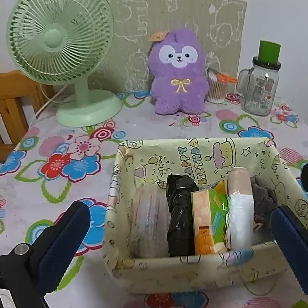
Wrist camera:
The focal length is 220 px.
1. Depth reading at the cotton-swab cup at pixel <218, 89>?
52.2 cm from the camera.
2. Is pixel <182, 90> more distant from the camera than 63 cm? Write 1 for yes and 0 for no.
0
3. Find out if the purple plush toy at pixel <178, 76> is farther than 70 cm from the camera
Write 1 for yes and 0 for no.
0
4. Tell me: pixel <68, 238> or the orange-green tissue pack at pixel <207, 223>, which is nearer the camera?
pixel <68, 238>
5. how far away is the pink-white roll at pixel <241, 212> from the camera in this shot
It's 20.0 cm away.
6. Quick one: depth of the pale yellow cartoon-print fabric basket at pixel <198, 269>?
Around 14.3 cm.
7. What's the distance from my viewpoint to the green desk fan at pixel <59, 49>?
The green desk fan at pixel <59, 49> sits about 32.5 cm away.
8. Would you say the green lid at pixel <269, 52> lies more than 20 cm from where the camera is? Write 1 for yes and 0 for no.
1
